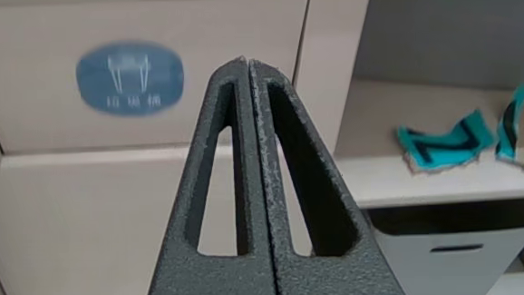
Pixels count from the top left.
[request] is the sticker over 40 mm wide
Answer yes or no.
[reply] yes
[request] How far does the camera sit from the sticker? Give it in mm.
[reply] 550
